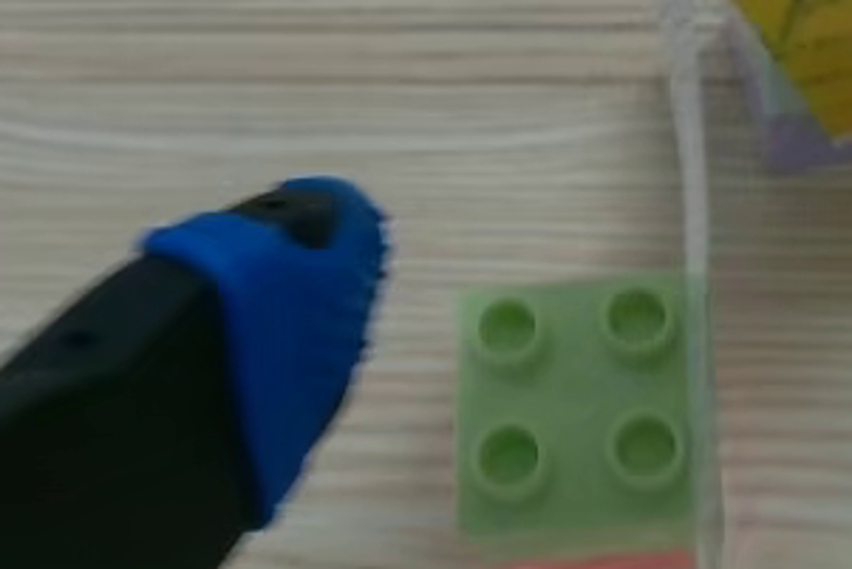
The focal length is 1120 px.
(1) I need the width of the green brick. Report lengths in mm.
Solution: 27 mm.
